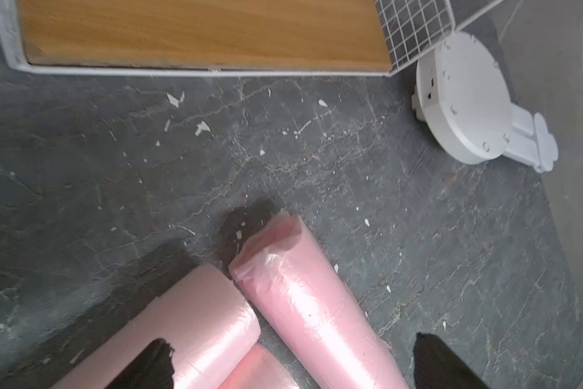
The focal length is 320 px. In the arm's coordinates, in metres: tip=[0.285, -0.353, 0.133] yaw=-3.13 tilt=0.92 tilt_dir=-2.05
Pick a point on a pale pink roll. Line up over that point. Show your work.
Pale pink roll: at (281, 269)
Spot straight below the gripper: (215, 332)
Gap right in the picture: about 0.037 m
Gap up in the picture: about 0.029 m
Picture right, in the arm's axes = (cos(yaw), sin(yaw)) = (cos(-3.13), sin(-3.13)) = (-1.000, -0.012)
Picture up, in the arm's axes = (-sin(yaw), cos(yaw)) = (0.012, -1.000)
Move = gap right * picture right + gap up * picture up = 0.037 * (-1.000, -0.012) + 0.029 * (0.012, -1.000) = (-0.037, -0.029) m
Target = tip + move = (0.285, -0.353) + (-0.037, -0.029) = (0.248, -0.382) m
Length of the move = sqrt((-0.037)^2 + (-0.029)^2) = 0.047 m
Lined up before moving (within 0.02 m)? 0.047 >= 0.02, so no
